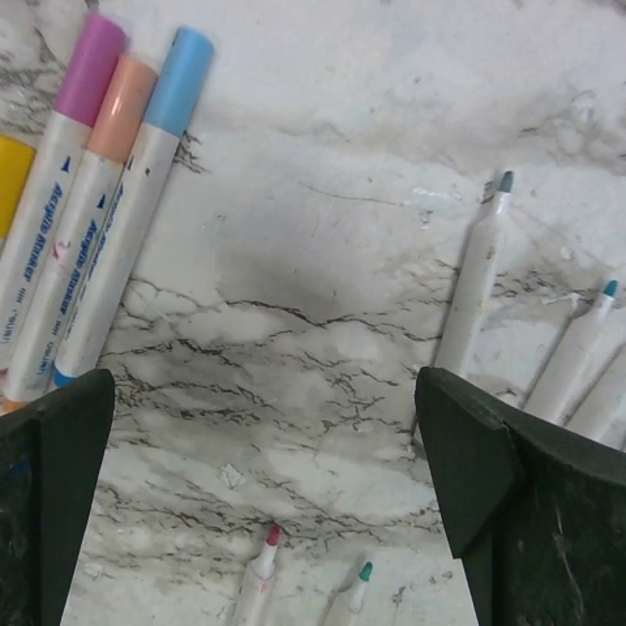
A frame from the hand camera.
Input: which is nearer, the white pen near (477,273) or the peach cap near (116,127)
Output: Between the peach cap near (116,127) and the white pen near (477,273), the nearer to the camera turns out to be the peach cap.
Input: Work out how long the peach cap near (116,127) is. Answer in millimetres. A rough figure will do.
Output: The physical length of the peach cap near (116,127) comes to roughly 30 mm.
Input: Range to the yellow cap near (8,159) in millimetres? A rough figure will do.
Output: The photo places the yellow cap near (8,159) at a depth of 155 mm.
